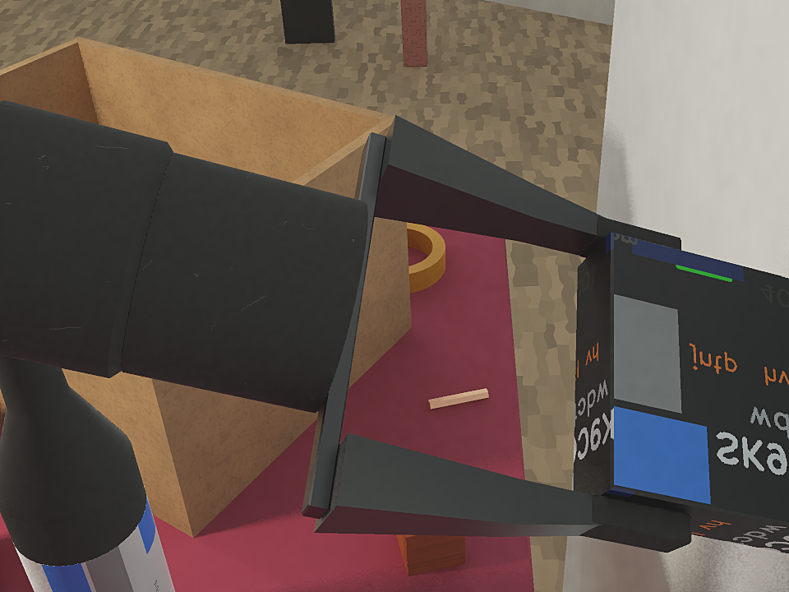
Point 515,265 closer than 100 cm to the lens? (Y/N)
N.
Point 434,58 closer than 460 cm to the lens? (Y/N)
Y.
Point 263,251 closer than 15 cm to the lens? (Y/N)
N.
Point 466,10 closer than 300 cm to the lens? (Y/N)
N.
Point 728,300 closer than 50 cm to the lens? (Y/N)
Y.
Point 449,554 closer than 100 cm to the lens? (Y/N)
Y.
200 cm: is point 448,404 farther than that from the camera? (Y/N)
N.
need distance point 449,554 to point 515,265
Around 169.7 cm.
